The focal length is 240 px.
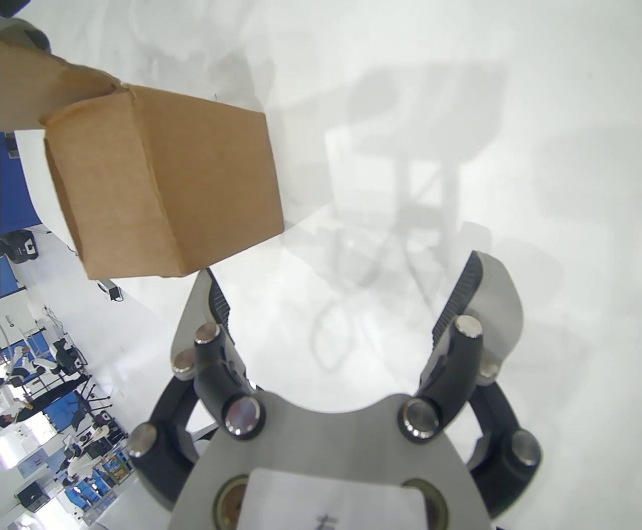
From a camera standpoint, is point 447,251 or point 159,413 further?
point 447,251

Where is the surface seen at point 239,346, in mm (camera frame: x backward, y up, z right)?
(-248, -101, -98)

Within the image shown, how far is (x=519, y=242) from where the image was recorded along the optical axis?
11.4cm

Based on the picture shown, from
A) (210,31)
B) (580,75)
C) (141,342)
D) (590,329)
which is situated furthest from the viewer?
(141,342)

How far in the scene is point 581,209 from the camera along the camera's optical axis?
0.327 feet

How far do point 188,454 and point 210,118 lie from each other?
5.14 inches

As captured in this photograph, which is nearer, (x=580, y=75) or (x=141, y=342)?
(x=580, y=75)

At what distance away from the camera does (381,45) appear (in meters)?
0.110

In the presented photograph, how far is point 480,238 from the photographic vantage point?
0.393ft

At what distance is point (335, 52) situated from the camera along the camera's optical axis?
0.119m

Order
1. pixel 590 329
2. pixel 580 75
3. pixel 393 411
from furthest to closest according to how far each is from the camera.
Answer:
pixel 590 329 > pixel 580 75 > pixel 393 411

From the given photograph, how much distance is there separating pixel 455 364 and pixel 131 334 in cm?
265.1

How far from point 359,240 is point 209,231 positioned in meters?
0.083

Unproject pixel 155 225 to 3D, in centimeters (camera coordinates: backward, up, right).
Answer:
(-9.5, 1.1, -7.3)

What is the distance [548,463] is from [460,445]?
5.4 centimetres

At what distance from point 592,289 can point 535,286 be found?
0.022 meters

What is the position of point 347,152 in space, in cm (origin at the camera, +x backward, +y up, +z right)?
(-13.3, 5.4, 0.8)

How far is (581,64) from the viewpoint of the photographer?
0.084 m

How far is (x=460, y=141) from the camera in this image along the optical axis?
11.0cm

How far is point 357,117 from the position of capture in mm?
125

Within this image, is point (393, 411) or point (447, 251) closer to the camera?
point (393, 411)

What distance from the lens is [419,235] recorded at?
0.132 m

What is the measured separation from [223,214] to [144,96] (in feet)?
0.183
